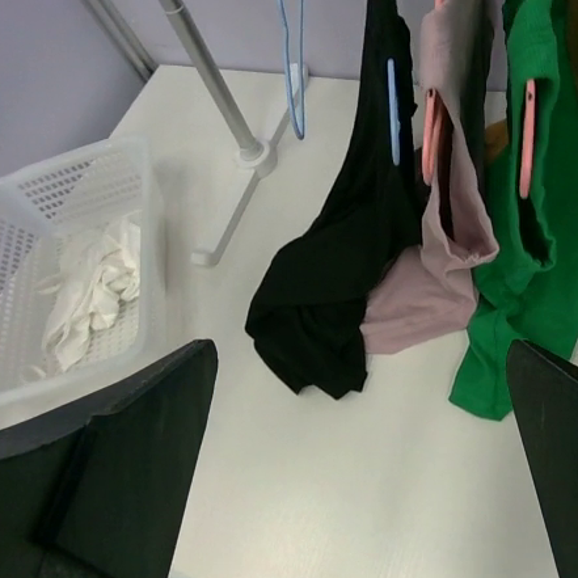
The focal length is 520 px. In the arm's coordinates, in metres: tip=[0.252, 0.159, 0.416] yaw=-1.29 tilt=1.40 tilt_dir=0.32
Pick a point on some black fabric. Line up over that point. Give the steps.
Black fabric: pixel (309, 303)
Spot straight below the gripper: (460, 509)
Error right in the image ≈ -0.147 m
Error up in the image ≈ 0.217 m
Image right, in the arm's axes = (cos(yaw), sin(yaw)) = (cos(-1.29), sin(-1.29)) = (0.277, -0.961)
Image up, in the arm's axes = (-sin(yaw), cos(yaw)) = (0.961, 0.277)
Move = error right * image right + error up * image up = -0.147 * (0.277, -0.961) + 0.217 * (0.961, 0.277) = (0.168, 0.201) m
Target = tip + move = (0.252, 0.159) + (0.168, 0.201) = (0.420, 0.360) m
Distance to move = sqrt(0.168^2 + 0.201^2) = 0.262 m
Lined up before the move (within 0.02 m)? 0.262 >= 0.02, so no
